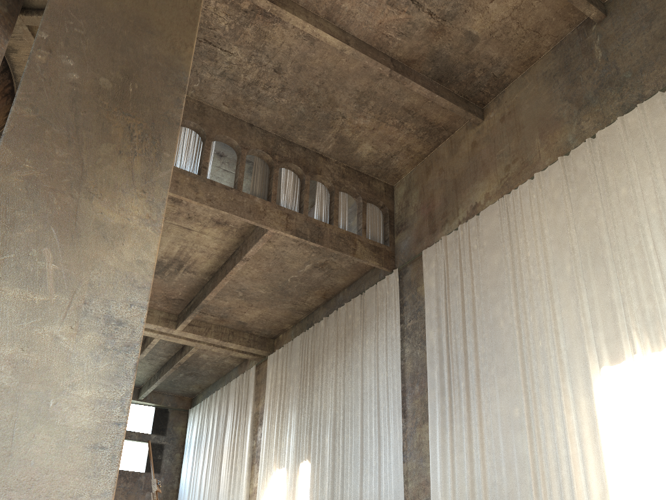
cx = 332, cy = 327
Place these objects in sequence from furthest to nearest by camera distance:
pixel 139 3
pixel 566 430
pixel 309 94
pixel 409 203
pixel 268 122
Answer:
pixel 409 203, pixel 268 122, pixel 309 94, pixel 566 430, pixel 139 3

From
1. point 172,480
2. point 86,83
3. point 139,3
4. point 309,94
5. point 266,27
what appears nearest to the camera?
point 86,83

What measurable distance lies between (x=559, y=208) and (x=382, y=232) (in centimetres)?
601

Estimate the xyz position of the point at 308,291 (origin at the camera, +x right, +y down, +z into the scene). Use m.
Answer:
(-0.74, -1.10, 17.45)

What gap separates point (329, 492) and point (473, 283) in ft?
21.7

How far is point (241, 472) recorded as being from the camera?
66.8 ft

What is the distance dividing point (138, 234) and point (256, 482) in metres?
16.5

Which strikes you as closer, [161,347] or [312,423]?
[312,423]

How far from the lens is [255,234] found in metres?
14.3

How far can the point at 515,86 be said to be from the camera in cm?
1263

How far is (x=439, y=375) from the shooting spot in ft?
40.2

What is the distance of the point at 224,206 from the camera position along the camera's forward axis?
42.2 ft

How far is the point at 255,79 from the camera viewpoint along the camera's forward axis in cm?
1287

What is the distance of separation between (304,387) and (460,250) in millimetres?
7199

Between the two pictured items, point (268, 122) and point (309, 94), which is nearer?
point (309, 94)

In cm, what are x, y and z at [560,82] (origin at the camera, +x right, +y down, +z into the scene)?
(457, -490, 1145)

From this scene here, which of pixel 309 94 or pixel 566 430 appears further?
pixel 309 94

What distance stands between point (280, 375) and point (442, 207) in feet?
27.3

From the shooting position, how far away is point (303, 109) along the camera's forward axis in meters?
13.7

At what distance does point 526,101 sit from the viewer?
12.2 metres

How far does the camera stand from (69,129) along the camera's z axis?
13.0ft

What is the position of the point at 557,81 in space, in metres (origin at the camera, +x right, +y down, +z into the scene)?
(4.53, -4.98, 11.56)

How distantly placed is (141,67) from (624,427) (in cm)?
783
